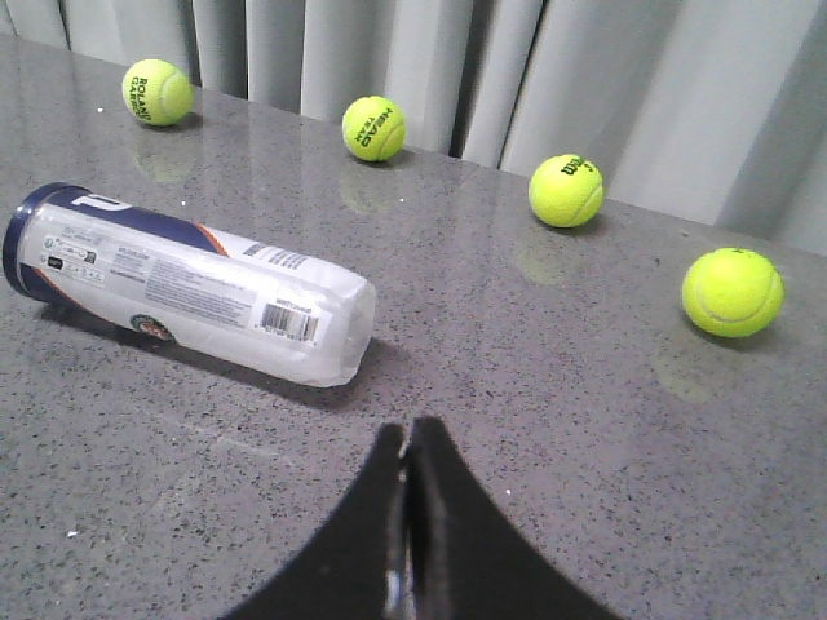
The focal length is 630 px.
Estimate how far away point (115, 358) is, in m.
0.387
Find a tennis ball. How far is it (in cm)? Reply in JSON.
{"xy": [733, 287], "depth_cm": 44.6}
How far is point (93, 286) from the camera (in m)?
0.370
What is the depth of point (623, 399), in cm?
41.0
